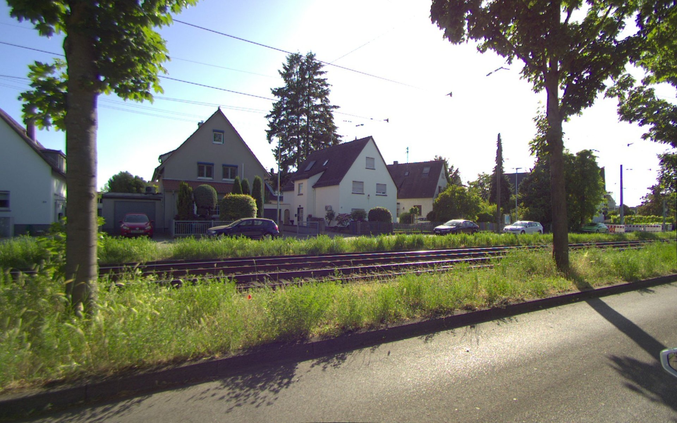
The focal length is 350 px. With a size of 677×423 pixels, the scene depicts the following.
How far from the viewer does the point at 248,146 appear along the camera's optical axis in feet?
97.4

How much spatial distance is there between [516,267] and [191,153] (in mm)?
26006

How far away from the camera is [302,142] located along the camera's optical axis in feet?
184

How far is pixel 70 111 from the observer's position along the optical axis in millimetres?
3782

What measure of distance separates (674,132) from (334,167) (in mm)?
26844

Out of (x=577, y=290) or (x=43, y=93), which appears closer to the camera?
(x=43, y=93)

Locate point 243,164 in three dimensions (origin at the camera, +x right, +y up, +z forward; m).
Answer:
(-8.40, 4.07, 29.75)

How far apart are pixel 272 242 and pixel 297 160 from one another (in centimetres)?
4025

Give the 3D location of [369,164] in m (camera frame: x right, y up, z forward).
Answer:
(3.07, 5.15, 37.40)

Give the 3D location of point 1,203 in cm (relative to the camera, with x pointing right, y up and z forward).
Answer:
(-2353, 73, 2408)

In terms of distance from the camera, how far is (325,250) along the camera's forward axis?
14207 millimetres

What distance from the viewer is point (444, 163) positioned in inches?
2432

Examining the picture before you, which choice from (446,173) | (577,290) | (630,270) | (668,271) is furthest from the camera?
(446,173)

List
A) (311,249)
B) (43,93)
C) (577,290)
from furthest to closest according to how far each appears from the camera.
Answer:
(311,249)
(577,290)
(43,93)

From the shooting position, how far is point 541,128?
9043 mm

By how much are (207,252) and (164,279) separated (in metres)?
3.37

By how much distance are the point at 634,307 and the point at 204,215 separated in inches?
910

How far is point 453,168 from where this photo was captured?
61.4 metres

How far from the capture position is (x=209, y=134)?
1116 inches

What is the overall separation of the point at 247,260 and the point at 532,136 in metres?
9.25

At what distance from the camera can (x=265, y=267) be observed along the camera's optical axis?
10.4 metres

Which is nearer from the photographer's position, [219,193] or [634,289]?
[634,289]

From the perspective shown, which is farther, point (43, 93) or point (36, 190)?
point (36, 190)
